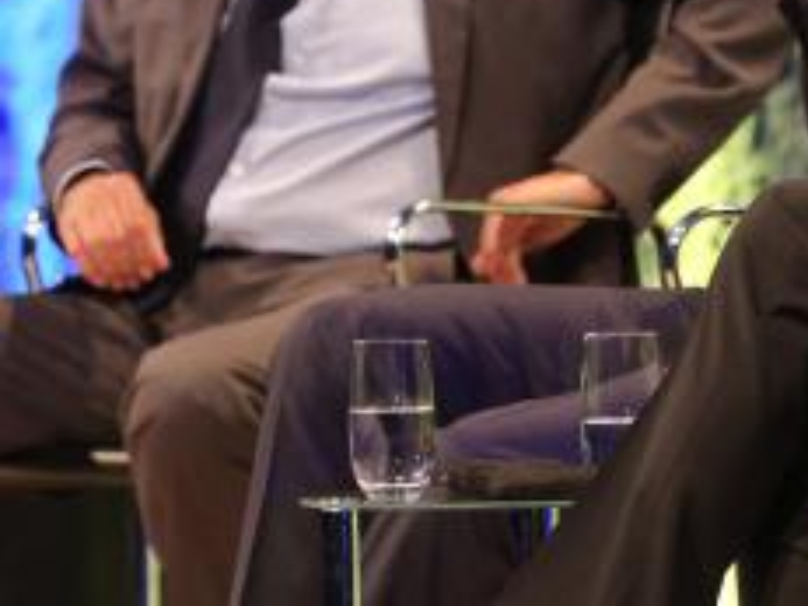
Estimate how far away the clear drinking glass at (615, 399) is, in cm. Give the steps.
Edge pixels: (595, 331), (595, 470)
Real size ~ 14.2 cm
Size in the image = 470 - 331 = 139 px
Focal length ~ 6290 px
Depth = focal length * real size / size in the image = 6290 * 14.2 / 139 = 642.6 cm
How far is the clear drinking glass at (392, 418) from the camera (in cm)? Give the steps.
Edge pixels: (392, 337), (391, 500)
Real size ~ 16.3 cm
Size in the image = sqrt((392 - 391)**2 + (500 - 337)**2) = 163 px
Depth = focal length * real size / size in the image = 6290 * 16.3 / 163 = 629.0 cm
